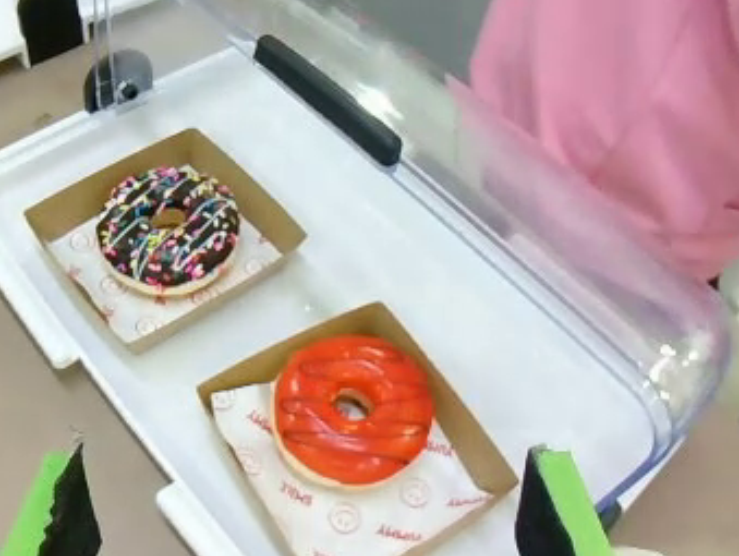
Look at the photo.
Prompt: depth check: the spot at (428, 20) vs the spot at (158, 225), which is farther
Answer in a sentence.
Response: The spot at (428, 20) is more distant.

Prompt: What's the length of the vector from the spot at (465, 441) to the spot at (92, 134)? Tell me briefly.
Response: Best guess: 33.9 cm.

Prompt: Taking depth into account, what's the distance between the spot at (127, 365) and the spot at (105, 345)? Tell me briefly.
Response: About 1.9 cm apart.

Prompt: Depth-wise, which is further back, the spot at (465, 441) or the spot at (92, 134)? Answer in a sentence.
Response: The spot at (92, 134) sits farther back.

Prompt: How much is the distance from the spot at (360, 273) to the spot at (158, 225)? Tell me briefly.
Response: Roughly 13.8 cm in a straight line.

Prompt: I need to know: is the spot at (105, 345) nearer the camera than the spot at (360, 273) is? Answer yes or no.
Response: Yes

Prompt: Find the distance between the spot at (127, 365) and the camera. Tell me briefly.
Response: Around 45.8 cm.

